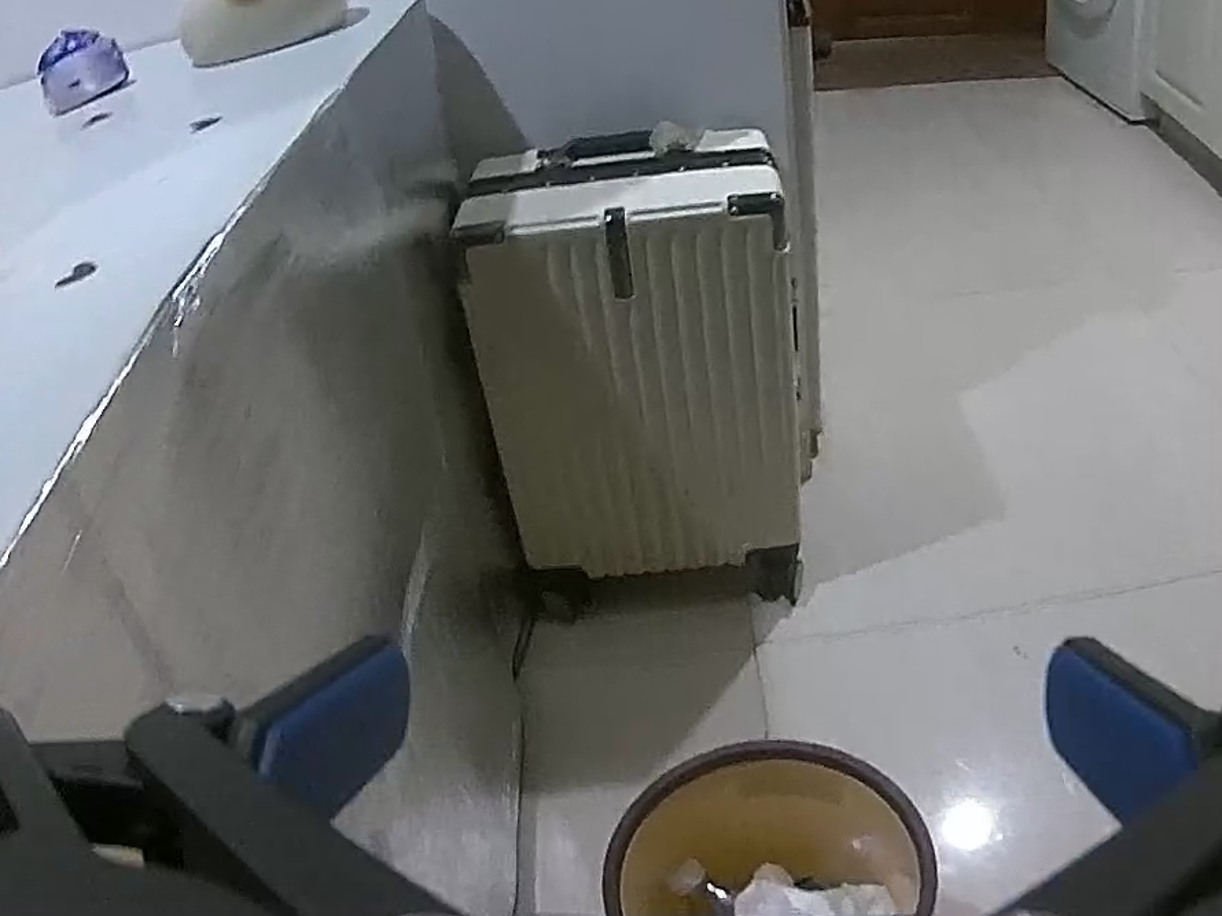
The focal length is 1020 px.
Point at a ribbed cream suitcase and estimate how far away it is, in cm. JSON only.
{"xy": [626, 282], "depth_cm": 102.9}
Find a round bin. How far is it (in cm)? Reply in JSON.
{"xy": [809, 809], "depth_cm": 82.0}
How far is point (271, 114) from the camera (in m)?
0.695
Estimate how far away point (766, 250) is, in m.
1.020
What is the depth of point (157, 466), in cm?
41.4
